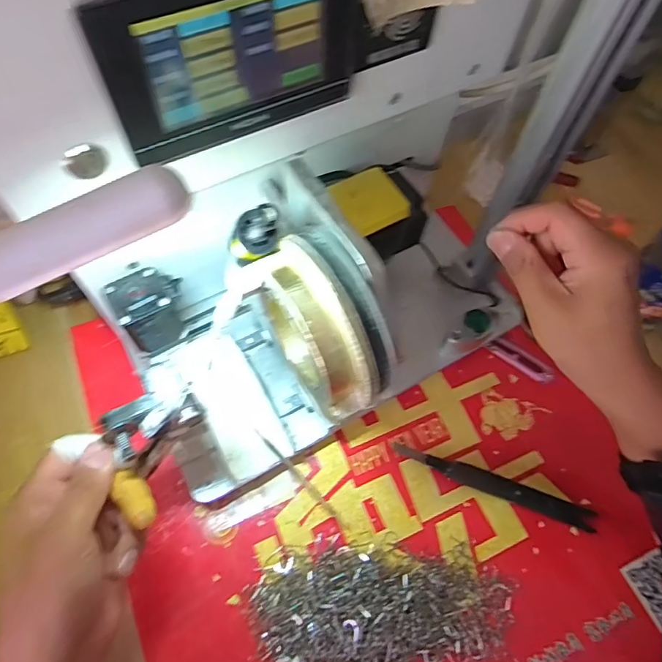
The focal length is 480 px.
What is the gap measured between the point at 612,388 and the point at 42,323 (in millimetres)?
502

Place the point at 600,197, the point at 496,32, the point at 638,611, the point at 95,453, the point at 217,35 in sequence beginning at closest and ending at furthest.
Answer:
the point at 217,35
the point at 95,453
the point at 496,32
the point at 638,611
the point at 600,197

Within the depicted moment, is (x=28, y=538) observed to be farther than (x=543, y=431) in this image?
No

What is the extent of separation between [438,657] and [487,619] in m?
0.047

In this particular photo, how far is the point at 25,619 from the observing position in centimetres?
25.0

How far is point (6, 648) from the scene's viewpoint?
9.90 inches

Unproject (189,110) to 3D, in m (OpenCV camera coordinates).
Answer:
(-0.074, -0.115, 0.249)

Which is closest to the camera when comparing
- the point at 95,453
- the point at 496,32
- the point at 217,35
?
the point at 217,35

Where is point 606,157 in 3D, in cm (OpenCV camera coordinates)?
(34.5, -21.7, 59.8)

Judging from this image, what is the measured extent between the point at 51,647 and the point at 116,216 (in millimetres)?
228

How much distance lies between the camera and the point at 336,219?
0.273 metres

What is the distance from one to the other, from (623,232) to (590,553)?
35.2 centimetres

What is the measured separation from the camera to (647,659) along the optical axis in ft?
1.164

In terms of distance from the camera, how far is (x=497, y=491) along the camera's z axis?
0.402 meters

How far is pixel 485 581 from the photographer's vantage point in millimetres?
375

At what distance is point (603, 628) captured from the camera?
36.1cm

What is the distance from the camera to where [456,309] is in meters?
0.464

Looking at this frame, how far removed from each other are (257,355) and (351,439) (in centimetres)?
11.3

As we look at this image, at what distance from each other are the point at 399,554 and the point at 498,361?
0.669ft

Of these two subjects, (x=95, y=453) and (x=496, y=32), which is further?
(x=496, y=32)

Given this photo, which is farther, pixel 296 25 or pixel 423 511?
pixel 423 511

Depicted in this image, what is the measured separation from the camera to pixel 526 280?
0.317m

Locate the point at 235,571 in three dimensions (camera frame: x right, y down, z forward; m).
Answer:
(-0.074, 0.188, 0.372)
